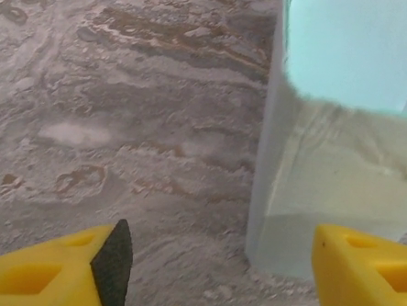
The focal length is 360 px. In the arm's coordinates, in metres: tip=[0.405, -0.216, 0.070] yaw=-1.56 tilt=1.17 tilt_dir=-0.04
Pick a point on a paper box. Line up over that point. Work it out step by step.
Paper box: at (355, 44)
Spot straight below the gripper: (204, 297)
Error right in the picture ≈ 0.033 m
Error up in the picture ≈ 0.041 m
Picture right, in the arm's axes = (cos(yaw), sin(yaw)) = (cos(-1.56), sin(-1.56)) = (0.011, -1.000)
Picture up, in the arm's axes = (-sin(yaw), cos(yaw)) = (1.000, 0.011)
Move = error right * picture right + error up * picture up = 0.033 * (0.011, -1.000) + 0.041 * (1.000, 0.011) = (0.041, -0.033) m
Target = tip + move = (0.405, -0.216) + (0.041, -0.033) = (0.446, -0.249) m
Length of the move = sqrt(0.041^2 + (-0.033)^2) = 0.053 m
Lined up before the move (within 0.02 m)? 0.053 >= 0.02, so no
